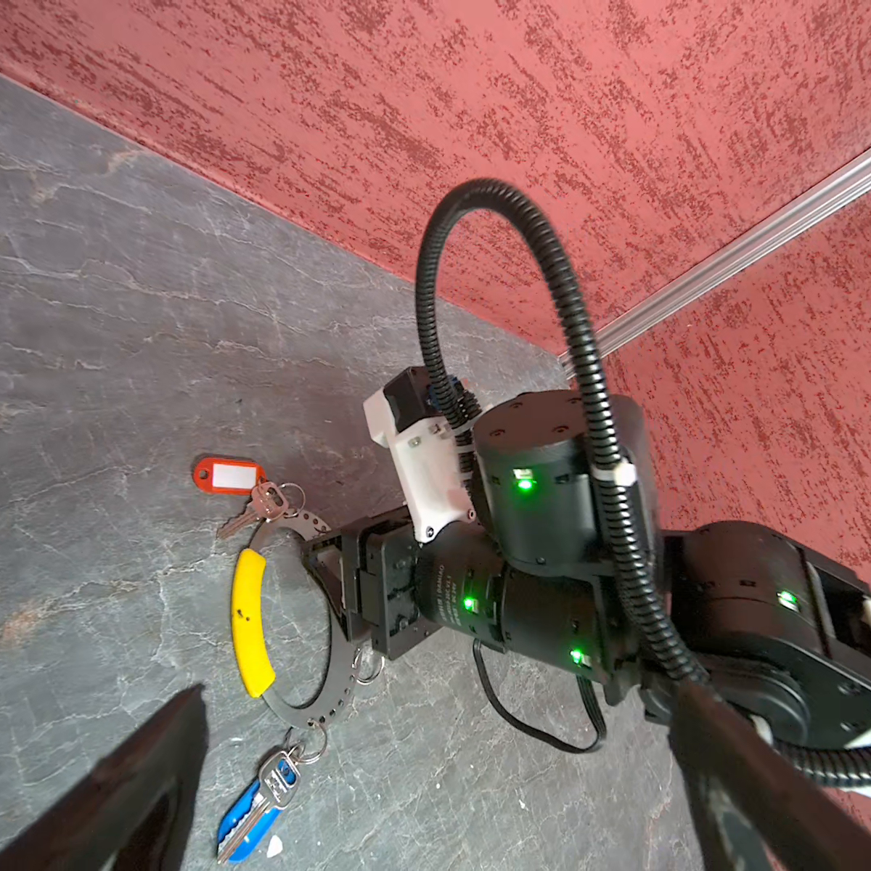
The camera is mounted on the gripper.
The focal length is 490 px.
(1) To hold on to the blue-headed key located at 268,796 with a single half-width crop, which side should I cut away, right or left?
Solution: Right
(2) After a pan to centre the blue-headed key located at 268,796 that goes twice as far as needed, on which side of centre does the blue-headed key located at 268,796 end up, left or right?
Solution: Right
